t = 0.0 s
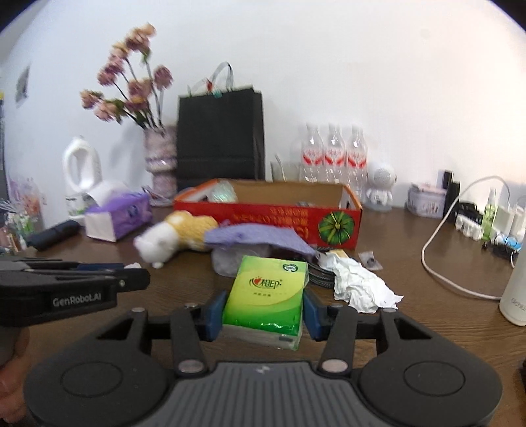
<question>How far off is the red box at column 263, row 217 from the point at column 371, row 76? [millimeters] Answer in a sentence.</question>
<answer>In the real scene, the point at column 371, row 76 and the red box at column 263, row 217 are separated by 552 mm, point to point.</answer>
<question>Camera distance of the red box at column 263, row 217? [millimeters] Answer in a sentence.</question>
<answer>The camera sees the red box at column 263, row 217 at a depth of 395 mm.</answer>
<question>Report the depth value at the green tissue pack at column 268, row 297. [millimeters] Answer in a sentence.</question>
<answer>Along the camera's viewing axis, the green tissue pack at column 268, row 297 is 132 mm out.</answer>
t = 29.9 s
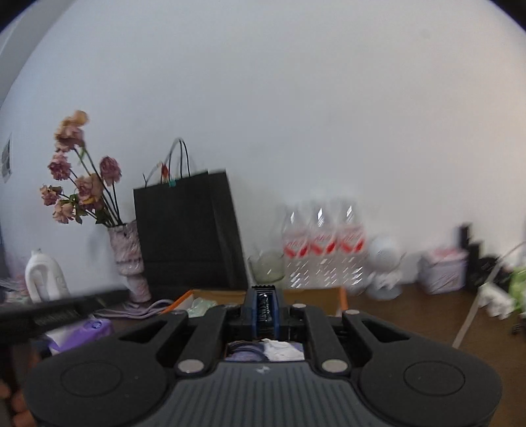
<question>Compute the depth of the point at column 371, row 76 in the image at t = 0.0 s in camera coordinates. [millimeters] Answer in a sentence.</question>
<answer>The camera sees the point at column 371, row 76 in the image at t = 0.0 s at a depth of 544 mm.</answer>
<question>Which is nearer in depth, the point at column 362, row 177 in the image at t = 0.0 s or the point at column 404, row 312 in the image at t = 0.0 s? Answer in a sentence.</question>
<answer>Comparing the point at column 362, row 177 in the image at t = 0.0 s with the point at column 404, row 312 in the image at t = 0.0 s, the nearer to the camera is the point at column 404, row 312 in the image at t = 0.0 s.</answer>
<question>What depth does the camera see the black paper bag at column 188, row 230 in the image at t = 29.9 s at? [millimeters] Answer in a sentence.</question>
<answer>The scene depth at the black paper bag at column 188, row 230 in the image at t = 29.9 s is 538 mm.</answer>
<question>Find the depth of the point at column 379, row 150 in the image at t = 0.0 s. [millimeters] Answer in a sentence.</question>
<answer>The point at column 379, row 150 in the image at t = 0.0 s lies at roughly 623 mm from the camera.</answer>
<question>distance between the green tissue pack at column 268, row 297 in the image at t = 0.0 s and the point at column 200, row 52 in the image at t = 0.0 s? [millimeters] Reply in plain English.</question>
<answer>Straight-line distance, the green tissue pack at column 268, row 297 in the image at t = 0.0 s to the point at column 200, row 52 in the image at t = 0.0 s: 860 mm.</answer>
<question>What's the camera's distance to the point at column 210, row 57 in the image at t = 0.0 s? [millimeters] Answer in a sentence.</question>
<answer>The point at column 210, row 57 in the image at t = 0.0 s is at a depth of 638 mm.</answer>
